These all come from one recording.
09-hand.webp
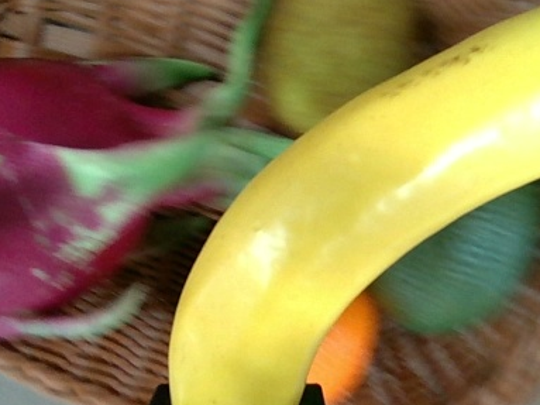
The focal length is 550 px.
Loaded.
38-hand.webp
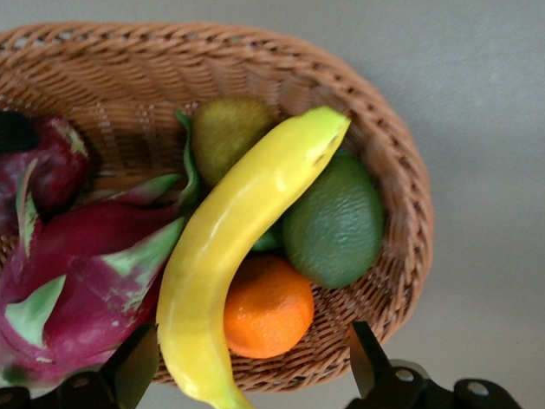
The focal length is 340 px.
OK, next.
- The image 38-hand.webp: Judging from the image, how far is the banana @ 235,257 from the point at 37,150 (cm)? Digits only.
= 14.3
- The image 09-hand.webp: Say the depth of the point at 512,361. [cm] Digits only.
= 20.9
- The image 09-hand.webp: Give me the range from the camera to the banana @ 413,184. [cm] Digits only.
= 10.9
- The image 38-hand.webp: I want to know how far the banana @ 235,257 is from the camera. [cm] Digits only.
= 19.4
